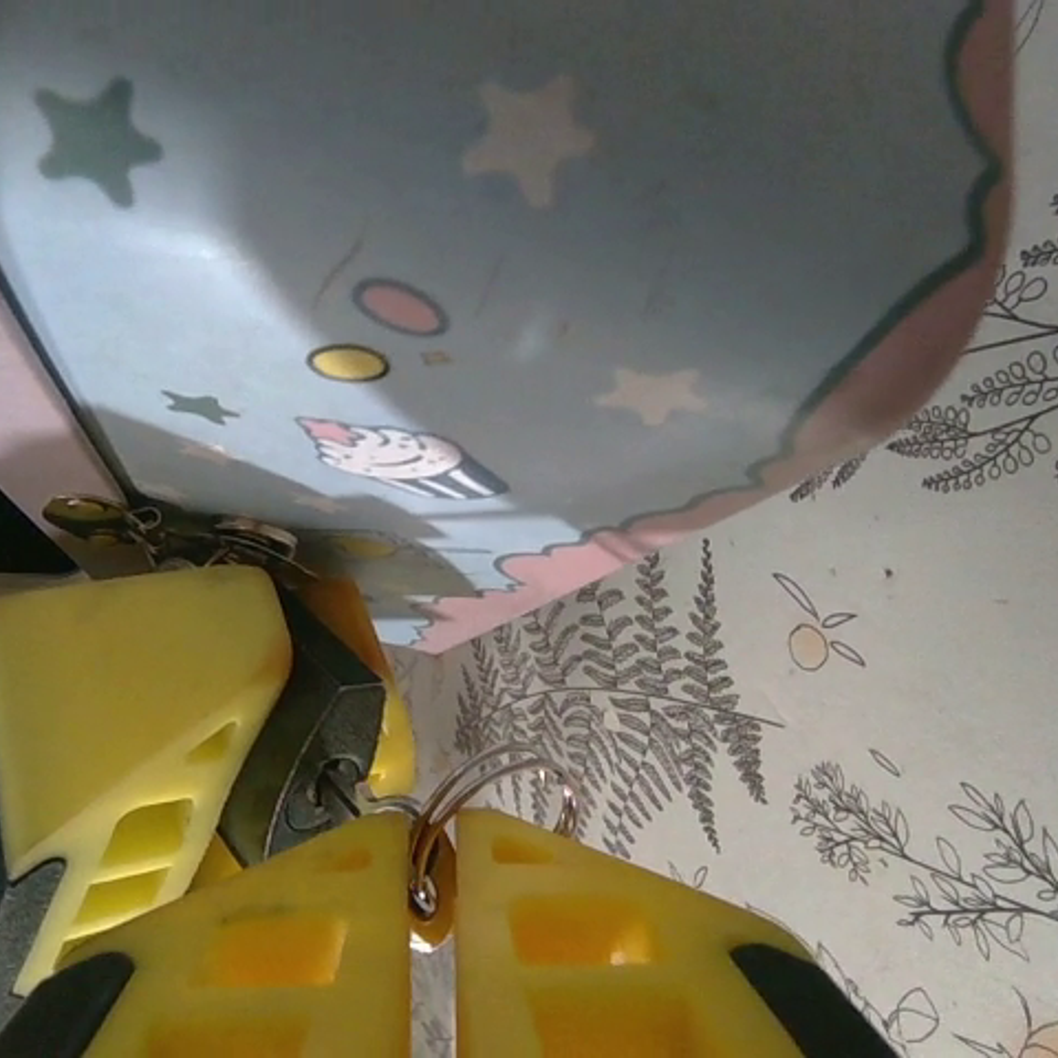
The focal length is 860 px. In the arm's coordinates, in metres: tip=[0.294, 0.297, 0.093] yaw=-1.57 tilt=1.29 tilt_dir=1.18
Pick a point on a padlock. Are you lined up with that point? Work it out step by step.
Padlock: pixel (307, 761)
Spot straight below the gripper: (973, 768)
Gap right in the picture ≈ -0.013 m
Gap up in the picture ≈ 0.008 m
Picture right, in the arm's axes = (cos(yaw), sin(yaw)) = (cos(-1.57), sin(-1.57)) = (0.001, -1.000)
Picture up, in the arm's axes = (-sin(yaw), cos(yaw)) = (1.000, 0.001)
Move = gap right × picture right + gap up × picture up = -0.013 × (0.001, -1.000) + 0.008 × (1.000, 0.001) = (0.008, 0.013) m
Target = tip + move = (0.294, 0.297) + (0.008, 0.013) = (0.302, 0.310) m
Length of the move = √(0.008² + 0.013²) = 0.015 m
Lined up (within 0.02 m)? 0.015 < 0.02, so yes
